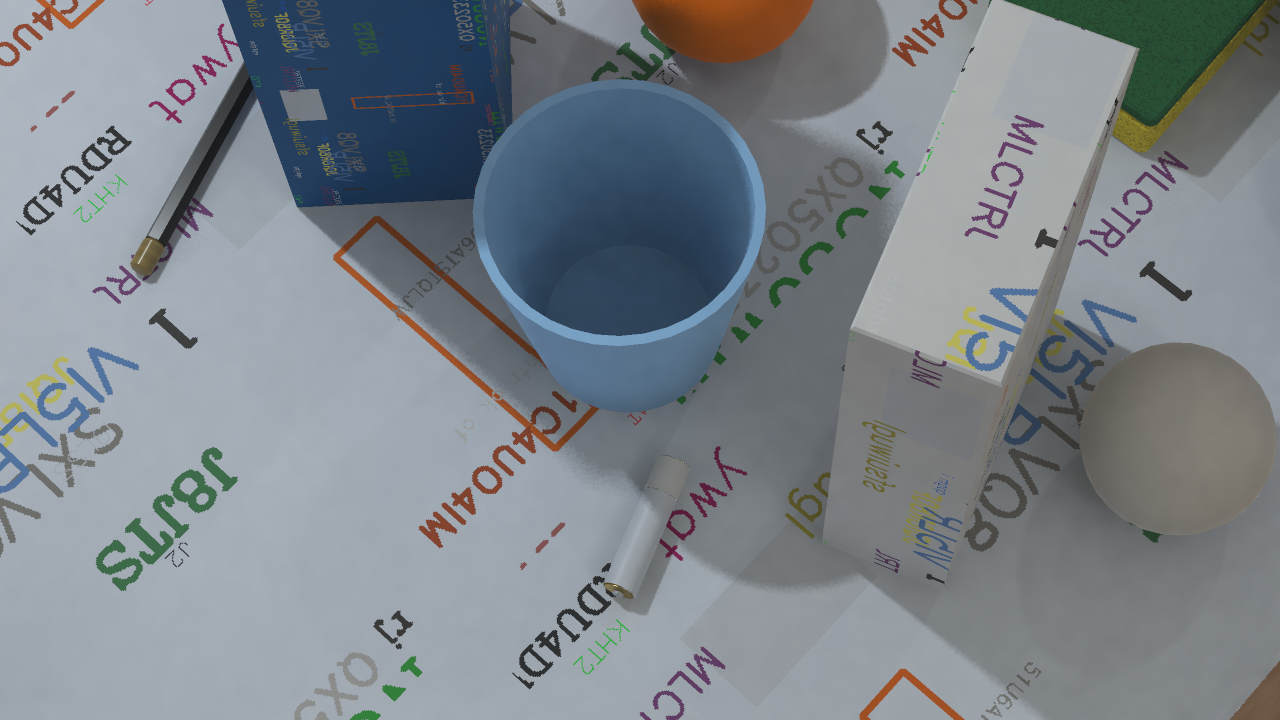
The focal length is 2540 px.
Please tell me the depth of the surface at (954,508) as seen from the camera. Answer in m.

0.692

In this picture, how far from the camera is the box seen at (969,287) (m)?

0.611

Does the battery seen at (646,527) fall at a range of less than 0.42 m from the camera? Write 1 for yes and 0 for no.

0

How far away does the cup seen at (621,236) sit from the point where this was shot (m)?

0.798

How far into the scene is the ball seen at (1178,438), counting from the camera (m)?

0.720

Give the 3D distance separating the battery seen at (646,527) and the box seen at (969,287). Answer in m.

0.182

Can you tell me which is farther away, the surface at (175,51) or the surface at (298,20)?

surface at (175,51)

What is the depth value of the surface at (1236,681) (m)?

0.750

